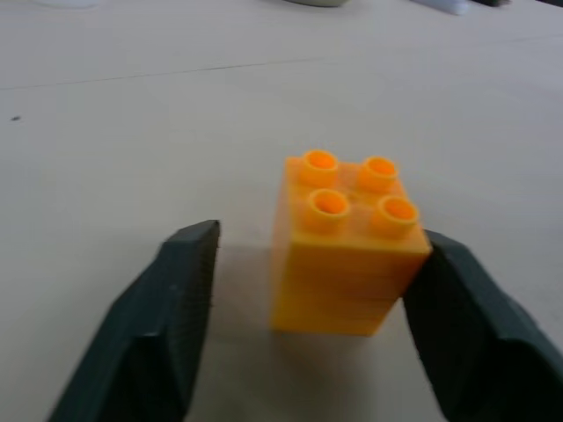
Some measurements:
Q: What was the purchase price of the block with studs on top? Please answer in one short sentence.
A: The price of the block cannot be determined from the photo.
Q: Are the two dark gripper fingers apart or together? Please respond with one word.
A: Apart
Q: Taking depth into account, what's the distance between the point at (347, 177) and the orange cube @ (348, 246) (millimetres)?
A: 25mm
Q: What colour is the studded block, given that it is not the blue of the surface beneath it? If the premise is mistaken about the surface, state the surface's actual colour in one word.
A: Grey
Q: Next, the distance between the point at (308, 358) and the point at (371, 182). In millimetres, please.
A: 51mm
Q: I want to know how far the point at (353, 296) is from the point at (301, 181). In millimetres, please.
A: 32mm
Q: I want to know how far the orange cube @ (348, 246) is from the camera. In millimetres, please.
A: 75mm
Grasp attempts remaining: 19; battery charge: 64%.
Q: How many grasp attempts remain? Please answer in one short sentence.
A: There are 19 grasp attempts remaining.
